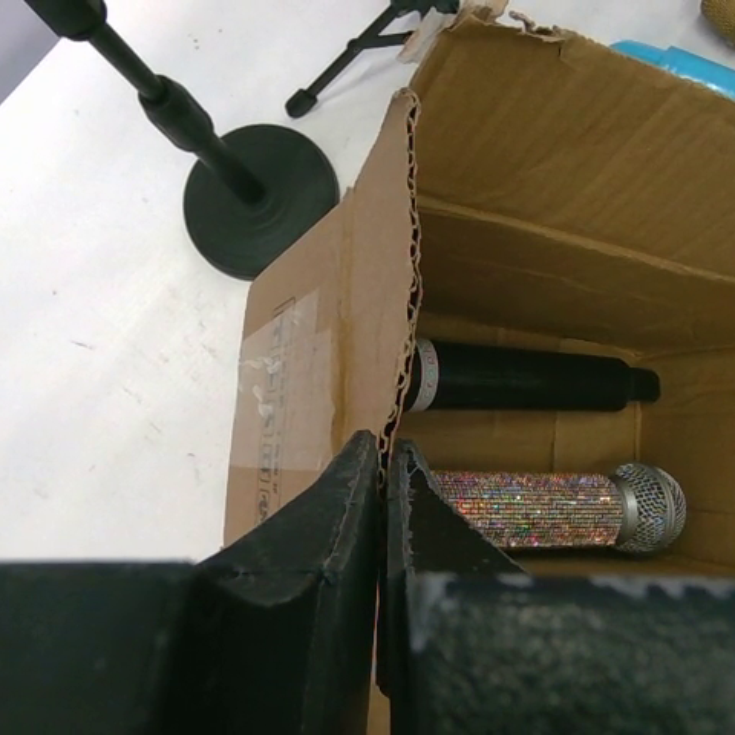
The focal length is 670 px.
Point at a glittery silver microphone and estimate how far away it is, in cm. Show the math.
Pixel: (530, 509)
Endpoints: (558, 475), (558, 548)
Size in pixels = 548 - 475 = 73 px
Actual size ≈ 3.6 cm
Distance = focal length · actual size / size in pixels = 670 · 3.6 / 73 = 33.0 cm
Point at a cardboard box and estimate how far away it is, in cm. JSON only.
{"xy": [683, 199], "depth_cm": 22.1}
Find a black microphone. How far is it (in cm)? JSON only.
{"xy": [522, 377], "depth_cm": 32.1}
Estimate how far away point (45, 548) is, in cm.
45.8
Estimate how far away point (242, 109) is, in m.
0.476
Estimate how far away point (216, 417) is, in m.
0.453
